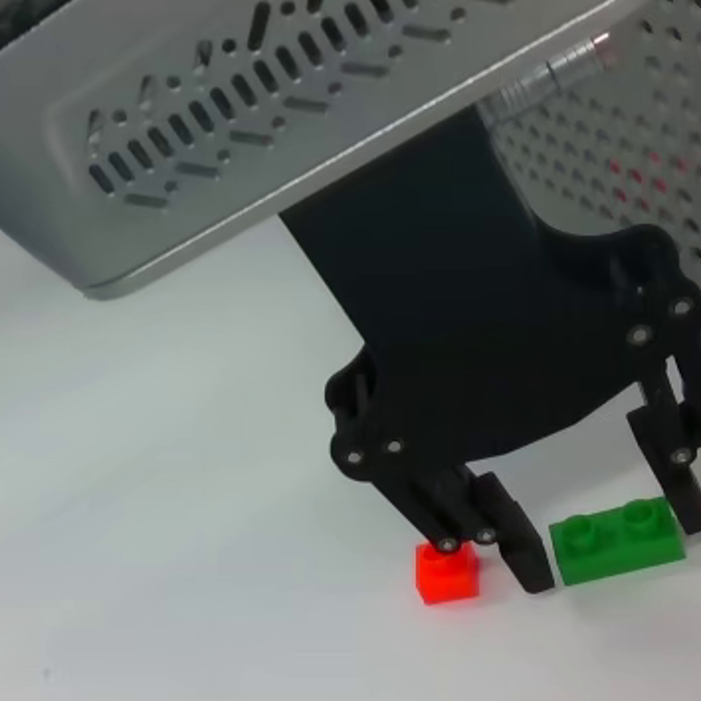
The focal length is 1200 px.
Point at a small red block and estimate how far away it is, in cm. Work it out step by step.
Location: (444, 573)
Endpoints: (414, 574), (478, 574)
Apparent size = 478 − 414 = 64 px
True size ≈ 1.7 cm
Distance = focal length × true size / apparent size = 1200 × 1.7 / 64 = 31.9 cm
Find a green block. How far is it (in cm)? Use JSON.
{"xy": [616, 539], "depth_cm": 32.1}
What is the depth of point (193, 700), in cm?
35.7
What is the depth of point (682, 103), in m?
0.306
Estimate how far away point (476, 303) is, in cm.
23.7
